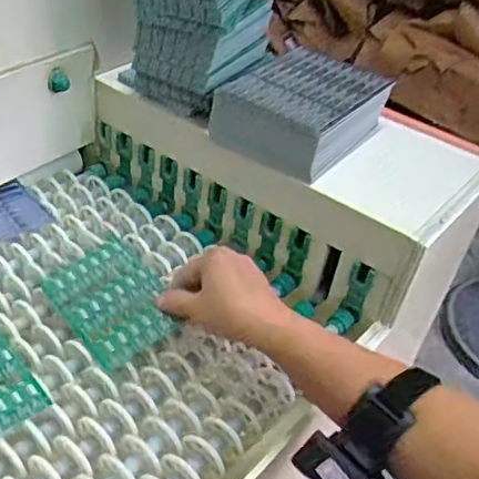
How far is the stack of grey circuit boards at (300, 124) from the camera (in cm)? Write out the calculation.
Edges: (228, 82), (366, 140)
Physical span ≈ 15.0 cm
Span in the image = sqrt((366 - 228)^2 + (140 - 82)^2) = 150 px
Focal length ≈ 640 px
Distance from the camera = focal length * physical span / span in the image = 640 * 15.0 / 150 = 64.0 cm
